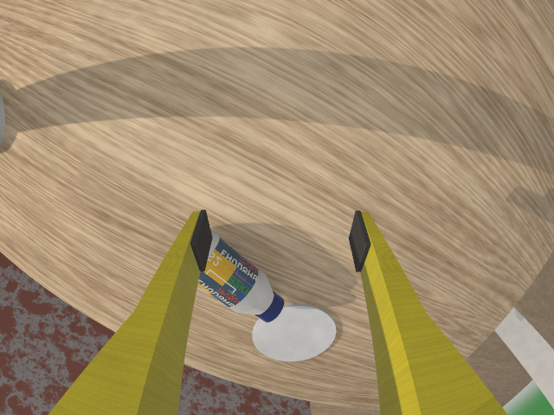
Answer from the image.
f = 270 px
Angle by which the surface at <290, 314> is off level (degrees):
0 deg
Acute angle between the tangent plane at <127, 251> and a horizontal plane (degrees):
0 deg
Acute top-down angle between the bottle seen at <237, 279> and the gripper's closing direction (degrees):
45 deg
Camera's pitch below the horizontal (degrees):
70 deg
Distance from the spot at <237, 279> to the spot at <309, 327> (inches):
5 in
